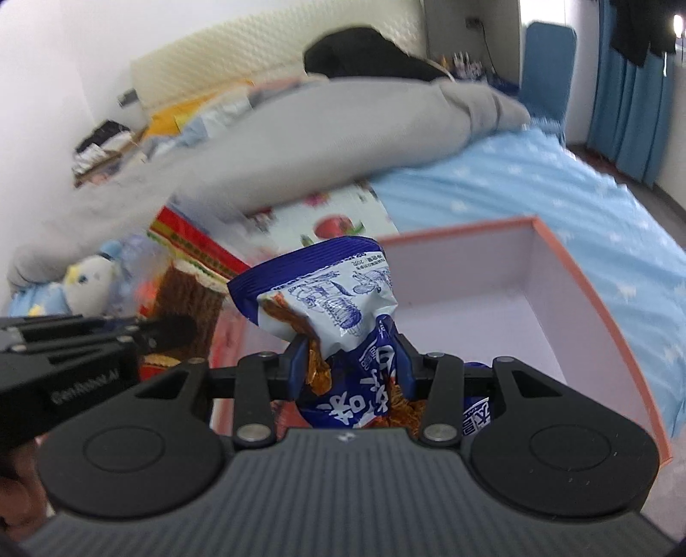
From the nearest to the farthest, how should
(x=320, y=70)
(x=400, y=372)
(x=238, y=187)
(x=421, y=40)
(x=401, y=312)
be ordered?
(x=400, y=372), (x=401, y=312), (x=238, y=187), (x=320, y=70), (x=421, y=40)

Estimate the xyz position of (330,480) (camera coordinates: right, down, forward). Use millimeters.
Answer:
(-3, 36, 44)

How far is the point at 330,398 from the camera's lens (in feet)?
0.41

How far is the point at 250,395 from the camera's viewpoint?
7.0 cm

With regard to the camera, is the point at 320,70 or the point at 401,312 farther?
the point at 320,70

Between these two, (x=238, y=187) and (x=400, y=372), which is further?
(x=238, y=187)

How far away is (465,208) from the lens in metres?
0.53

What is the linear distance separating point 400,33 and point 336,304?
1.98 m

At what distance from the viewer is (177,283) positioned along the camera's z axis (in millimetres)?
166

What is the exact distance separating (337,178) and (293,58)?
4.531ft

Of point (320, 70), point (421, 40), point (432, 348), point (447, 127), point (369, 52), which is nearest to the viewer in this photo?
point (432, 348)

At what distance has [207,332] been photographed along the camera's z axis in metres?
0.19

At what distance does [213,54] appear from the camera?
4.663ft

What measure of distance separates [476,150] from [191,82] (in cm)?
167.6

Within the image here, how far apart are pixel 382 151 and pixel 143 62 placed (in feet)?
5.95

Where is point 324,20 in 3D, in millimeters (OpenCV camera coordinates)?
(-135, -1391, 1413)

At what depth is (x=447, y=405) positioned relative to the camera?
0.07 m

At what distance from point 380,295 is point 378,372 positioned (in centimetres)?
3.6

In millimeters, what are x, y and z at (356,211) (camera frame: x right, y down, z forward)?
(15, -98, 575)

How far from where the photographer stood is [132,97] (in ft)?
5.01

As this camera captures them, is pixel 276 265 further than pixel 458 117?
No

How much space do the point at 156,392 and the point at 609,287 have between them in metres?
0.51

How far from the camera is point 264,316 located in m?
0.14
